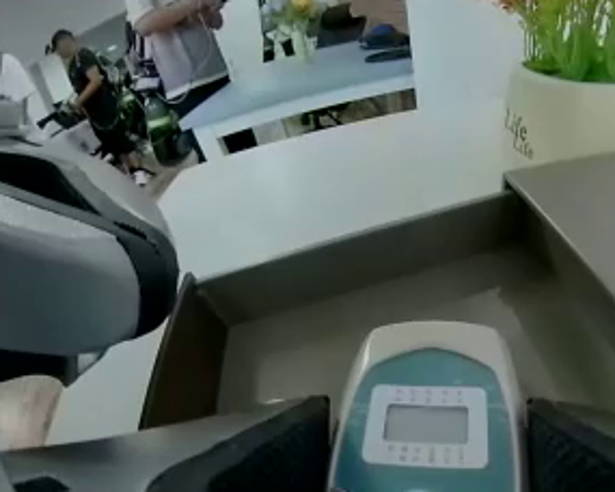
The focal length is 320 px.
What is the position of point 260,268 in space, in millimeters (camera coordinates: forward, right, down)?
(160, -22, 11)

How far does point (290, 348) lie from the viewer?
6.16 inches

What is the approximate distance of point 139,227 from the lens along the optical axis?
0.08 metres

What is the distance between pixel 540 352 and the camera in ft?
0.34

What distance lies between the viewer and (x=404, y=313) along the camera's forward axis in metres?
0.14

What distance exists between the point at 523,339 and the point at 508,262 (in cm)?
4.6

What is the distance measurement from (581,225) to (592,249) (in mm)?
14

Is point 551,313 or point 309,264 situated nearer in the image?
point 551,313

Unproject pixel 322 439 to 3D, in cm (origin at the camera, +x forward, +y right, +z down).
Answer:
(8.8, 0.1, 5.5)

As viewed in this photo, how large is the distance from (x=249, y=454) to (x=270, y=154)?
0.36 meters

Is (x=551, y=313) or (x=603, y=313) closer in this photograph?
(x=603, y=313)

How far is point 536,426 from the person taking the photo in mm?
63

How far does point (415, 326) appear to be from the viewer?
95mm

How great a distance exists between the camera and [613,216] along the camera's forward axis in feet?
0.29

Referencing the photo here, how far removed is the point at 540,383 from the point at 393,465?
0.228ft

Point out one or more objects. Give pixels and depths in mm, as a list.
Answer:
- open grey container (380, 275): 161 mm
- remote control (419, 441): 74 mm

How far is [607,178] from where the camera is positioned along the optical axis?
10.4 centimetres

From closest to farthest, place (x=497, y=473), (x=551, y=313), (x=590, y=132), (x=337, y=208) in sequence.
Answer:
(x=497, y=473) → (x=551, y=313) → (x=590, y=132) → (x=337, y=208)
